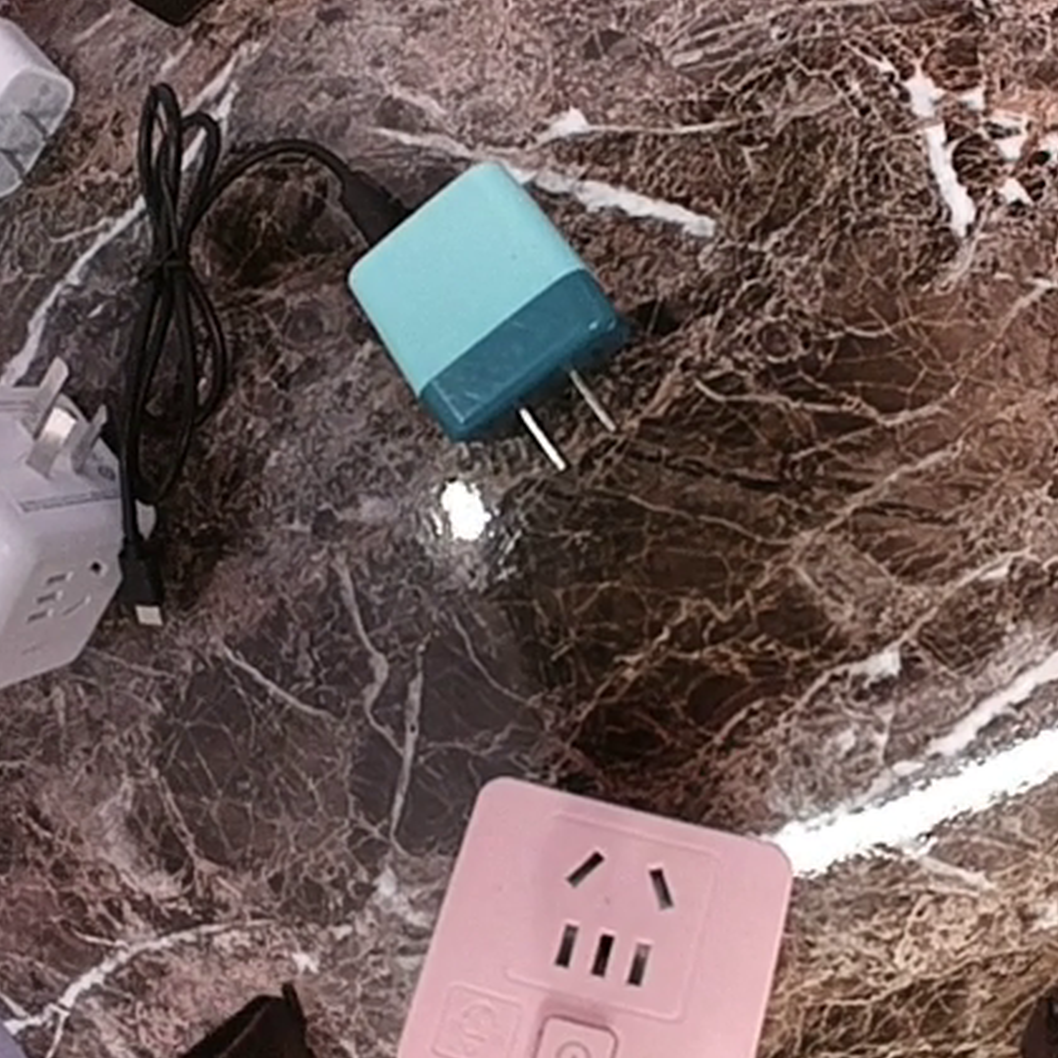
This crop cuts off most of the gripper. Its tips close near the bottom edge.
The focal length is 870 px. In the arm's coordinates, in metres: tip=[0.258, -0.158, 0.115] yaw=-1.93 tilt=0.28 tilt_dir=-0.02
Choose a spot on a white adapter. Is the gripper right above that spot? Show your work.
White adapter: pixel (1, 487)
Where the gripper would land: (708, 854)
Gap right in the image ≈ -0.152 m
Gap up in the image ≈ 0.072 m
Image right, in the arm's axes = (cos(yaw), sin(yaw)) = (cos(-1.93), sin(-1.93)) = (-0.352, -0.936)
Image up, in the arm's axes = (-sin(yaw), cos(yaw)) = (0.936, -0.352)
Move = gap right × image right + gap up × image up = -0.152 × (-0.352, -0.936) + 0.072 × (0.936, -0.352) = (0.121, 0.117) m
New position = tip + move = (0.258, -0.158) + (0.121, 0.117) = (0.379, -0.041) m
Distance to move = √(0.121² + 0.117²) = 0.168 m
Lined up (within 0.02 m)? 0.168 ≥ 0.02, so no
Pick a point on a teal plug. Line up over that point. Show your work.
Teal plug: pixel (487, 311)
Where the gripper would land: (708, 854)
Gap right in the image ≈ -0.041 m
Gap up in the image ≈ 0.098 m
Image right, in the arm's axes = (cos(yaw), sin(yaw)) = (cos(-1.93), sin(-1.93)) = (-0.352, -0.936)
Image up, in the arm's axes = (-sin(yaw), cos(yaw)) = (0.936, -0.352)
Move = gap right × image right + gap up × image up = -0.041 × (-0.352, -0.936) + 0.098 × (0.936, -0.352) = (0.106, 0.004) m
New position = tip + move = (0.258, -0.158) + (0.106, 0.004) = (0.364, -0.154) m
Distance to move = √(0.106² + 0.004²) = 0.106 m
Already lined up (within 0.02 m)? 0.106 ≥ 0.02, so no
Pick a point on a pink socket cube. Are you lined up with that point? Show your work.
Pink socket cube: pixel (598, 971)
Where the gripper would land: (708, 854)
Gap right in the image ≈ -0.018 m
Gap up in the image ≈ -0.017 m
Image right, in the arm's axes = (cos(yaw), sin(yaw)) = (cos(-1.93), sin(-1.93)) = (-0.352, -0.936)
Image up, in the arm's axes = (-sin(yaw), cos(yaw)) = (0.936, -0.352)
Move = gap right × image right + gap up × image up = -0.018 × (-0.352, -0.936) + (-0.017) × (0.936, -0.352) = (-0.010, 0.023) m
New position = tip + move = (0.258, -0.158) + (-0.010, 0.023) = (0.248, -0.135) m
Distance to move = √((-0.010)² + 0.023²) = 0.025 m
Lined up (within 0.02 m)? 0.025 ≥ 0.02, so no
